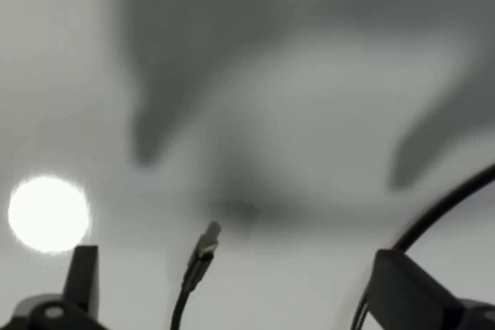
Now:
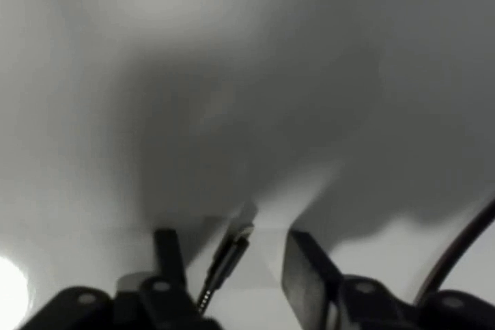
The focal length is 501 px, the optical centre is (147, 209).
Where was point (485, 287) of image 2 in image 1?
hidden
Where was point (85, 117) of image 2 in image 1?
[66, 162]
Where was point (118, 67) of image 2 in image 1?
[87, 122]
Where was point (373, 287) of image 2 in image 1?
on the gripper
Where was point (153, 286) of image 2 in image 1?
on the gripper
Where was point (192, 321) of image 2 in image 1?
on the gripper
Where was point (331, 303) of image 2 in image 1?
on the gripper
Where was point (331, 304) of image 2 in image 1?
on the gripper
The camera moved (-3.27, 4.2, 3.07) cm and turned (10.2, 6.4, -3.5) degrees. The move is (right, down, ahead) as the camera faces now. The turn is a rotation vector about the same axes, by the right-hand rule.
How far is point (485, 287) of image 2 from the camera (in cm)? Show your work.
Same point in image 1: hidden, so can't triangulate
Depth by eye ≈ 17.7 cm
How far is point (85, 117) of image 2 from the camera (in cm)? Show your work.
Same point in image 1: (66, 162)
Lens distortion: small
With the camera's turn undone = (66, 162) rotated by (-10.2, -6.4, 3.5) degrees = (8, 245)
Disparity in y = 245 − 117 = 128 px
Pixels from centre = 245 − 209 = 36 px
Depth = (focal length × move down − pixels from centre × move ahead) / disparity = (501 × 4.2 − 36 × 3.07) / 128 = (2104.2 − 110.52) / 128 = 1993.68 / 128 = 15.6 cm
